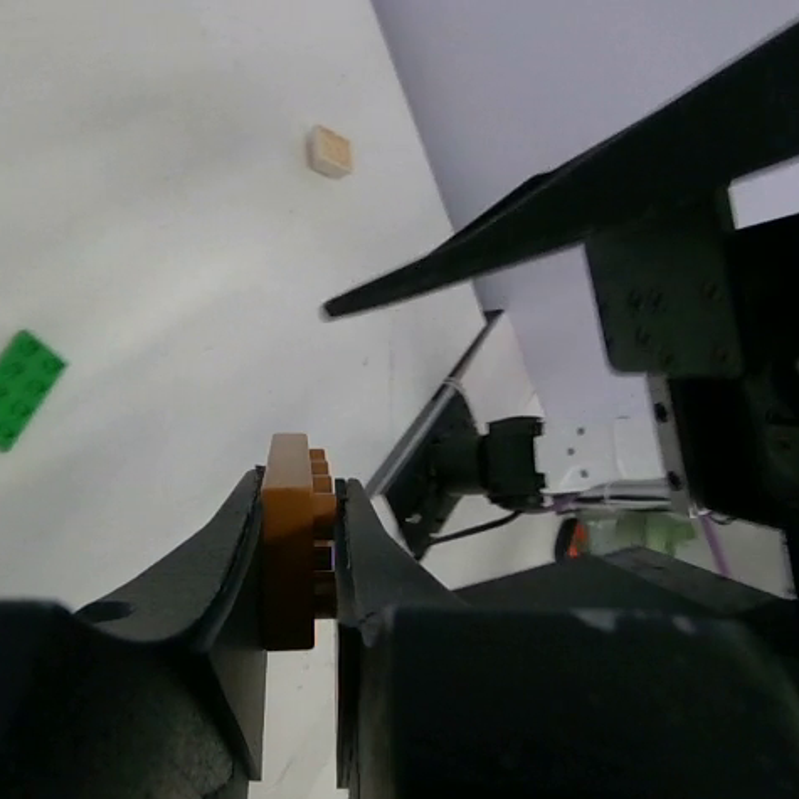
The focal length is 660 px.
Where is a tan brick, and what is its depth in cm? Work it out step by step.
Location: (330, 152)
Endpoints: (320, 174), (338, 133)
Apparent size = sqrt((338 - 320)**2 + (174 - 133)**2) = 45 px
True size ~ 4.0 cm
Depth = focal length * true size / apparent size = 660 * 4.0 / 45 = 58.7 cm
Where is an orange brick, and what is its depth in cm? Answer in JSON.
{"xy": [288, 505], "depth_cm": 11.9}
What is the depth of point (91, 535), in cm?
39.5
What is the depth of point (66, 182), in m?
0.404
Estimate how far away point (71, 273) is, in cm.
40.1
